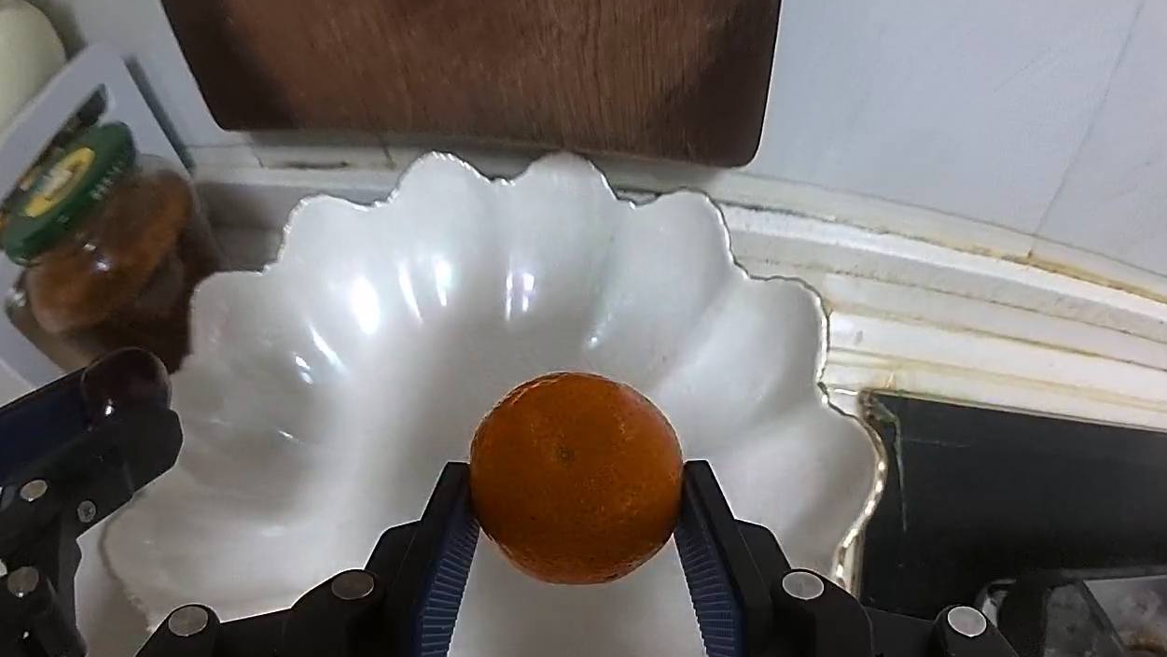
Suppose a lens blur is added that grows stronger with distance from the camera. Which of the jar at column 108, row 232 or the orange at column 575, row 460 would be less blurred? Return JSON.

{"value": "the orange"}

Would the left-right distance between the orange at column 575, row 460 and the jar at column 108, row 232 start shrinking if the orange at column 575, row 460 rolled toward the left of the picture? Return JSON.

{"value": "yes"}

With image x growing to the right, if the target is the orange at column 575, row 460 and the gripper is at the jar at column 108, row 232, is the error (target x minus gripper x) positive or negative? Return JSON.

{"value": "positive"}

